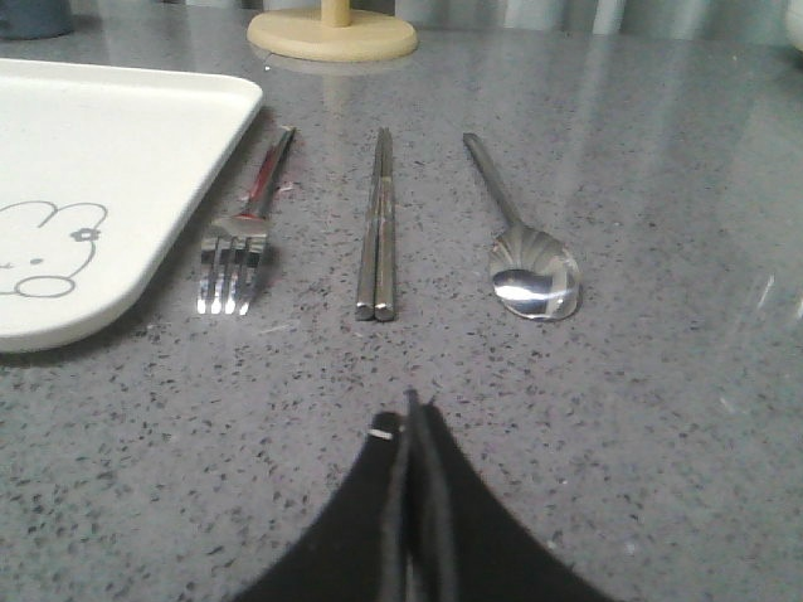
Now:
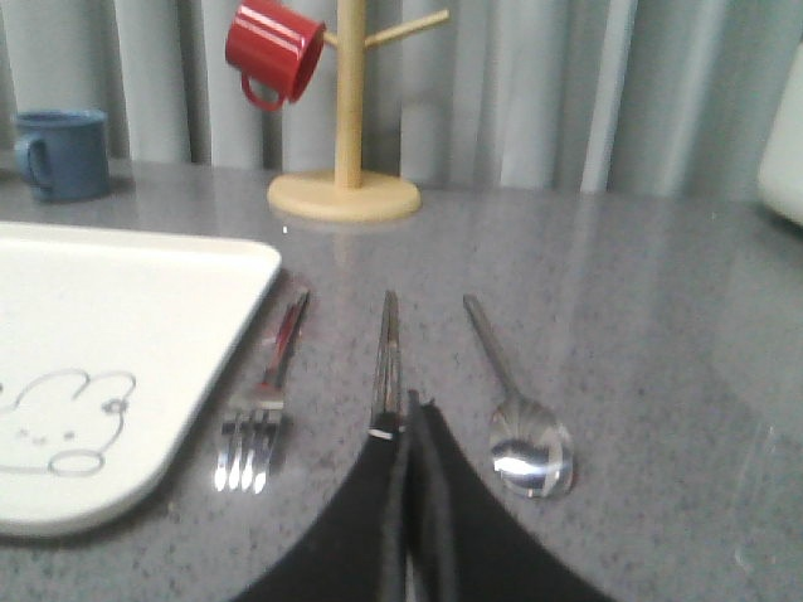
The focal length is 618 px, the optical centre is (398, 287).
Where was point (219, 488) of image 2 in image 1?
[201, 310]
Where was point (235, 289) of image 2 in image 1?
[214, 124]
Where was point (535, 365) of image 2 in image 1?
[539, 200]
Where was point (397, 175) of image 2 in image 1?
[391, 14]
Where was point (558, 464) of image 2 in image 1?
[562, 290]
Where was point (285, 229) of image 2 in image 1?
[267, 68]
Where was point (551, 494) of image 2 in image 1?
[554, 317]
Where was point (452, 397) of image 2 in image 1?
[451, 230]
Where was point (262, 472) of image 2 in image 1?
[247, 297]
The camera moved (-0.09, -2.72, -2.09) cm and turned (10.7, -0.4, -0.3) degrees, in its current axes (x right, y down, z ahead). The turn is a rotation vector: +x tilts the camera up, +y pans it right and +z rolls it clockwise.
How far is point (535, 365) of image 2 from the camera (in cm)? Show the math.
In image 1: (539, 200)
Lens distortion: small
With the camera's turn undone = (539, 200) rotated by (-10.7, 0.4, 0.3) degrees = (542, 317)
Disparity in y = 317 - 365 = -48 px
Pixels from centre = 317 - 287 = 30 px
Depth = (focal length * move down - pixels from centre * move ahead) / disparity = (618 * (-2.72) - 30 * (-2.09)) / (-48) = (-1680.96 - (-62.7)) / (-48) = -1618.26 / (-48) = 33.7 cm
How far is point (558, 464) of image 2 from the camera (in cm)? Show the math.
In image 1: (562, 290)
Lens distortion: small
With the camera's turn undone = (562, 290) rotated by (-10.7, 0.4, 0.3) degrees = (569, 408)
Disparity in y = 408 - 464 = -56 px
Pixels from centre = 408 - 287 = 121 px
Depth = (focal length * move down - pixels from centre * move ahead) / disparity = (618 * (-2.72) - 121 * (-2.09)) / (-56) = (-1680.96 - (-252.89)) / (-56) = -1428.07 / (-56) = 25.5 cm
